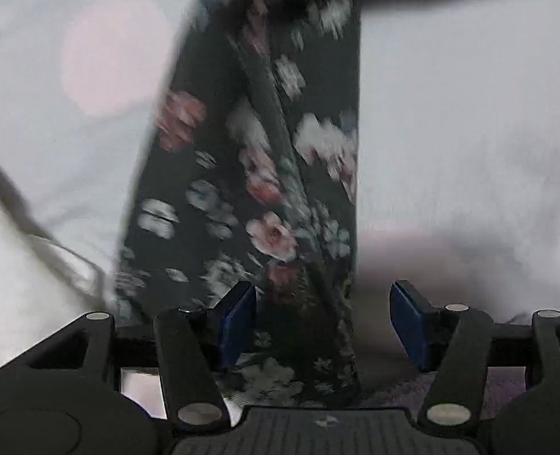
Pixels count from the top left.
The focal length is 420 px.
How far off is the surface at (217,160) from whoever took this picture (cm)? 17.2 cm
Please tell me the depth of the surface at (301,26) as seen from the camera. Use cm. 16.7 cm
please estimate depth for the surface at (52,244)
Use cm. 18.9 cm
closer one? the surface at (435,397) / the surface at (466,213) The surface at (435,397)
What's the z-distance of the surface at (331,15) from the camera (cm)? 16.6 cm
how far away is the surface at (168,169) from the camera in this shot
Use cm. 17.4 cm
